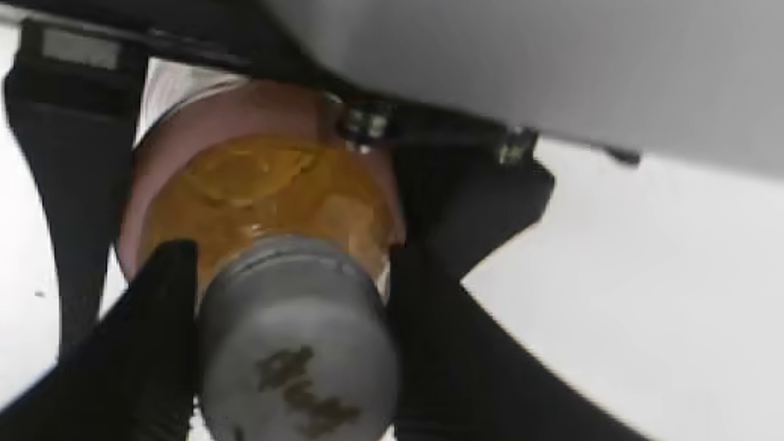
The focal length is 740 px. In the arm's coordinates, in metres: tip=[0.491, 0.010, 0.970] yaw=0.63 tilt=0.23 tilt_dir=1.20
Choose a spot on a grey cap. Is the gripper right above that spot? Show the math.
Grey cap: pixel (298, 358)
Where the gripper would land: (298, 303)
Gap right in the image ≈ -0.005 m
Gap up in the image ≈ 0.004 m
Image right, in the arm's axes = (cos(yaw), sin(yaw)) = (cos(0.63), sin(0.63)) = (0.808, 0.589)
Image up, in the arm's axes = (-sin(yaw), cos(yaw)) = (-0.589, 0.808)
Move = gap right × image right + gap up × image up = -0.005 × (0.808, 0.589) + 0.004 × (-0.589, 0.808) = (-0.006, 0.000) m
New position = tip + move = (0.491, 0.010) + (-0.006, 0.000) = (0.485, 0.010) m
Length of the move = √((-0.006)² + 0.000²) = 0.006 m
Lined up (within 0.02 m)? 0.006 < 0.02, so yes
